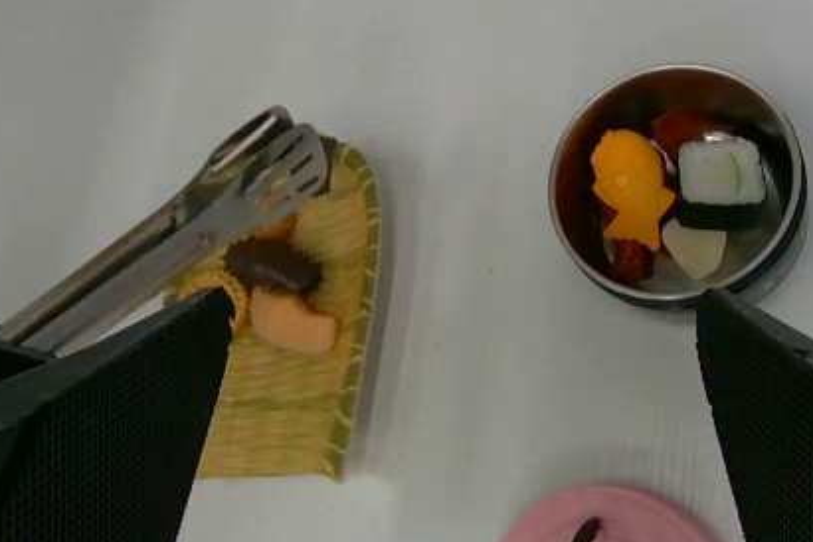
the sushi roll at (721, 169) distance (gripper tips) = 26.7 cm
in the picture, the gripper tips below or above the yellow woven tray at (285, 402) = above
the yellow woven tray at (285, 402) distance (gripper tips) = 35.1 cm
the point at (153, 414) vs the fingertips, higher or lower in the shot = lower
